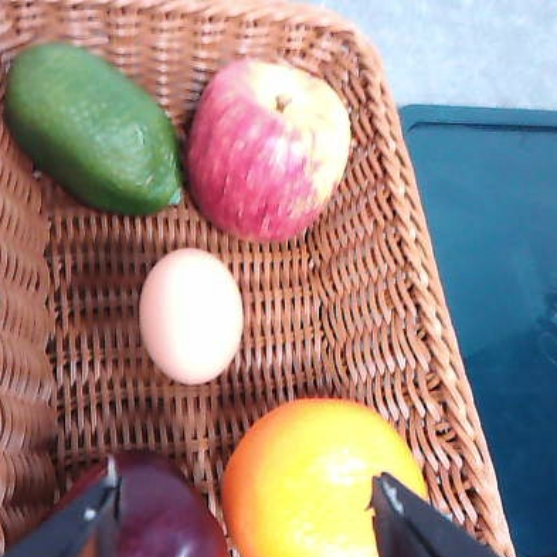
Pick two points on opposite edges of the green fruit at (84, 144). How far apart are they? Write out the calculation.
Actual size ≈ 5.2 cm
Edges: (56, 179), (133, 83)
Size in the image = √((133 − 56)² + (179 − 83)²) = 123 px
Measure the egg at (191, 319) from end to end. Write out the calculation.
Actual size ≈ 5.8 cm
Edges: (191, 248), (191, 384)
Size in the image = 384 − 248 = 136 px
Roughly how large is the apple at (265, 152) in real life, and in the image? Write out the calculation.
Actual size ≈ 7.7 cm
Edges: (238, 236), (294, 66)
Size in the image = √((294 − 238)² + (236 − 66)²) = 179 px
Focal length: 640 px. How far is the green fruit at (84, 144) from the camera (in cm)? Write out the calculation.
Depth = focal length × actual size / size in the image = 640 × 5.2 / 123 = 27.1 cm
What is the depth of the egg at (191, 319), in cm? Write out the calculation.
Depth = focal length × actual size / size in the image = 640 × 5.8 / 136 = 27.3 cm
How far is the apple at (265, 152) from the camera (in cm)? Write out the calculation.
Depth = focal length × actual size / size in the image = 640 × 7.7 / 179 = 27.5 cm
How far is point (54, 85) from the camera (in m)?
0.258
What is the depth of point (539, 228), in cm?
38.7
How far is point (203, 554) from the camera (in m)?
0.214
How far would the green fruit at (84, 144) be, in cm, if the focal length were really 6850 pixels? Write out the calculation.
Depth = focal length × actual size / size in the image = 6850 × 5.2 / 123 = 289.6 cm
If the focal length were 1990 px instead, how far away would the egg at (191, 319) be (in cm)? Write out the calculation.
Depth = focal length × actual size / size in the image = 1990 × 5.8 / 136 = 84.9 cm
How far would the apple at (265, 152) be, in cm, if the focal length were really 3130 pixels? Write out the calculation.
Depth = focal length × actual size / size in the image = 3130 × 7.7 / 179 = 134.6 cm
